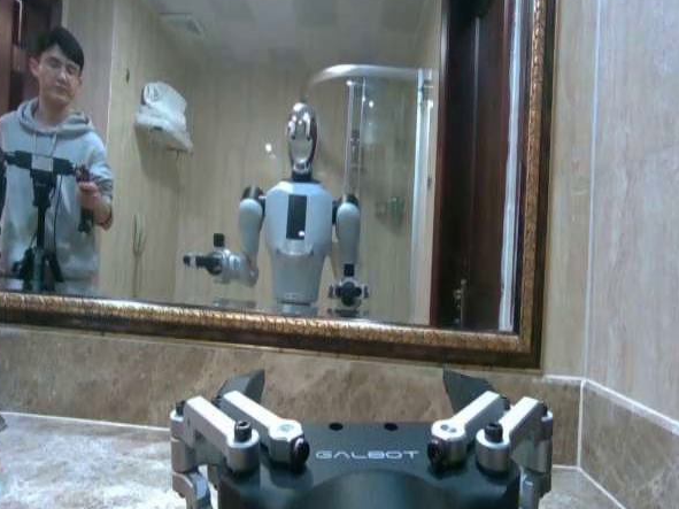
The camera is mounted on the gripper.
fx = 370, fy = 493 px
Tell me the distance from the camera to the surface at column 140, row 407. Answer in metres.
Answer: ~0.70 metres
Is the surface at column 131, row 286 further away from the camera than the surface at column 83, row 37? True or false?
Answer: true
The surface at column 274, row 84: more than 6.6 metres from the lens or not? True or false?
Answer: false
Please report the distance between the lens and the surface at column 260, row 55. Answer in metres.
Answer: ~2.89 metres
